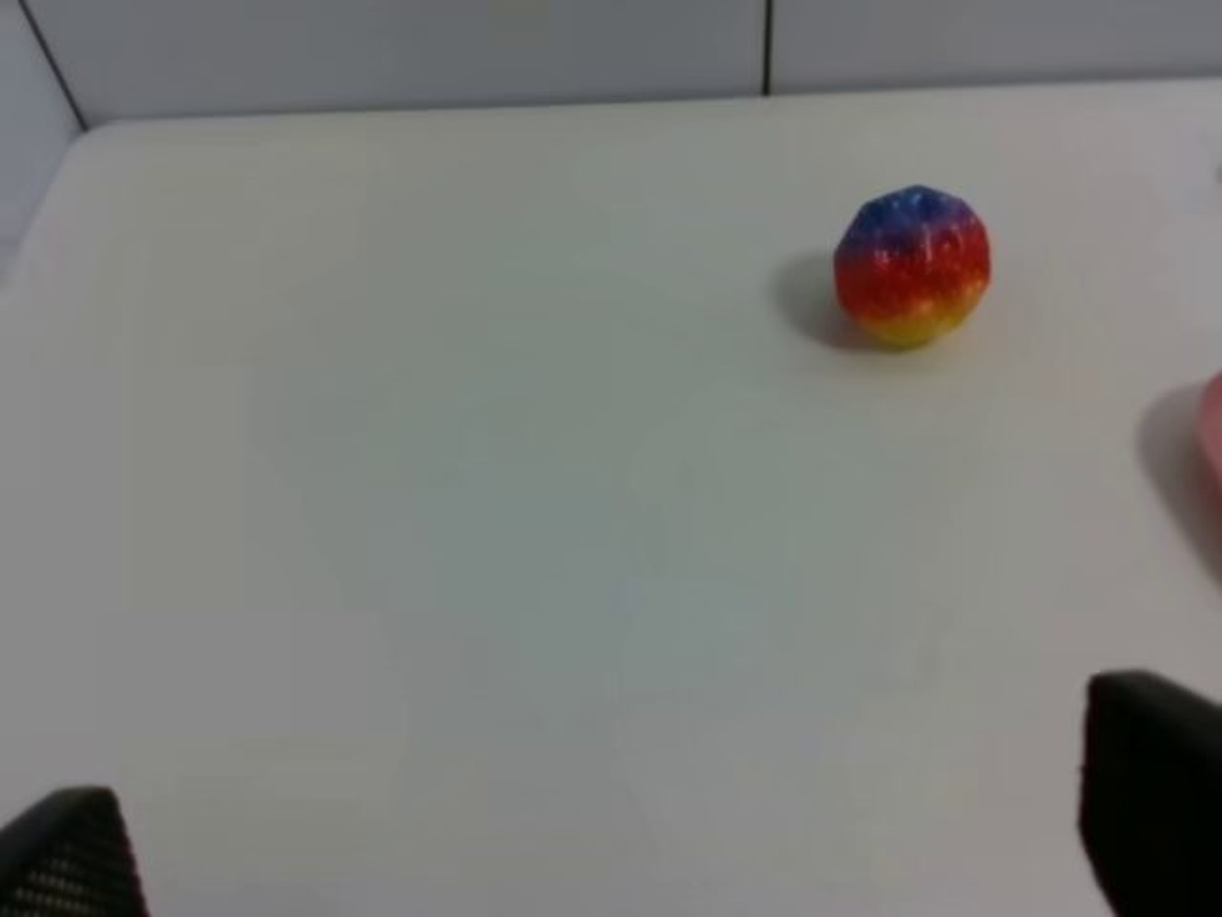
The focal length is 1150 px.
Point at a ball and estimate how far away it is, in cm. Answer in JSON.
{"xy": [915, 264], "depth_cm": 53.1}
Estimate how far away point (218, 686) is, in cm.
45.0
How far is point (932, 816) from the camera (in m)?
0.404
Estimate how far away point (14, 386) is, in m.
0.561
